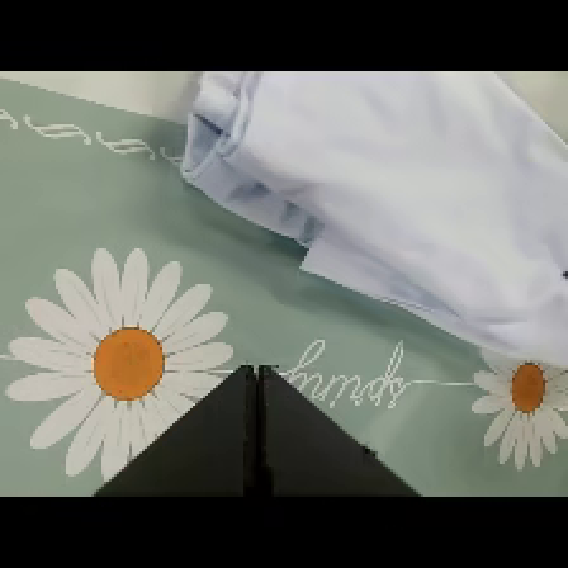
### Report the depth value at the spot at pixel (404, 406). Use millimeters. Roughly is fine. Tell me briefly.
Around 410 mm.

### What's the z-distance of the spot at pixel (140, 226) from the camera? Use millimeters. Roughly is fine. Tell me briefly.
Around 323 mm.

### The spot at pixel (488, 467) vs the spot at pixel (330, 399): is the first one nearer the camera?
No

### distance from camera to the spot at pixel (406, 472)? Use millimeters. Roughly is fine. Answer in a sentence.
It's 412 mm away.

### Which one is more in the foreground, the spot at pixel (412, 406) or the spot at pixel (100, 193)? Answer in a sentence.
The spot at pixel (100, 193) is the nearer one.

